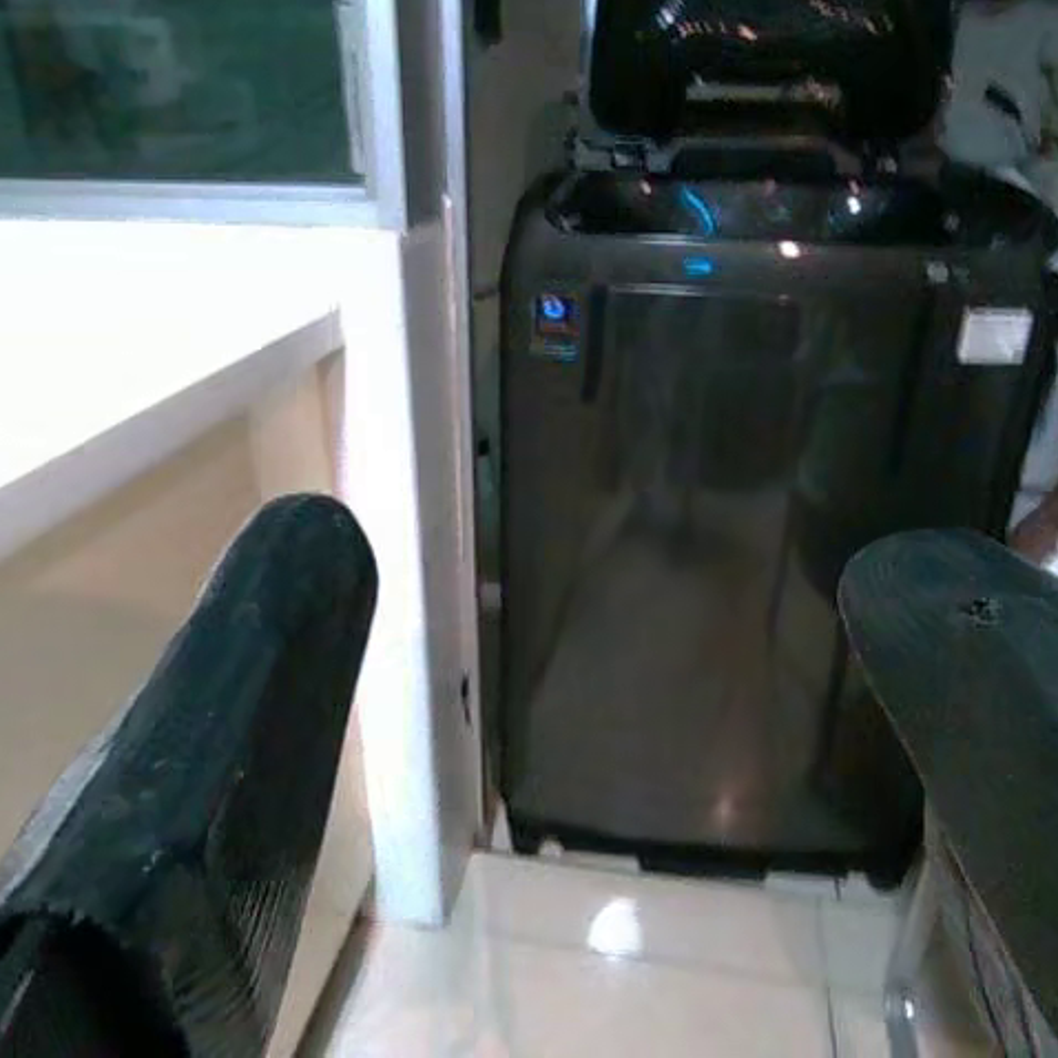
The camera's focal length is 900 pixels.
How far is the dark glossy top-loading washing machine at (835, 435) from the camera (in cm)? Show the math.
Real size ≈ 52.6 cm
Edge pixels: (505, 414), (1024, 447)
Apparent size = √((1024 - 505)² + (447 - 414)²) = 520 px
Distance from the camera = focal length × real size / apparent size = 900 × 52.6 / 520 = 91.0 cm
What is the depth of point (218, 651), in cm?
7.0
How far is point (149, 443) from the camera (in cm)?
53.3
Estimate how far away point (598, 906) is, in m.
1.143
